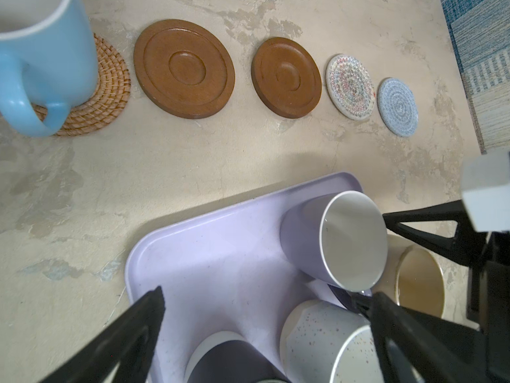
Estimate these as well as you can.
The smaller brown coaster at (285, 78) is roughly 4.2in across.
The segment joining the light blue mug at (40, 49) and the grey-blue crochet coaster at (397, 107) has a length of 18.5in.
From where the picture was taken, the grey-blue crochet coaster at (397, 107) is about 16.0in away.
In the real scene, the white crochet coaster at (350, 86) and the smaller brown coaster at (285, 78) are separated by 4.9in, point to point.
As the crow flies, the tan rattan coaster at (109, 86) to the larger brown round coaster at (184, 69) is 3.1in.
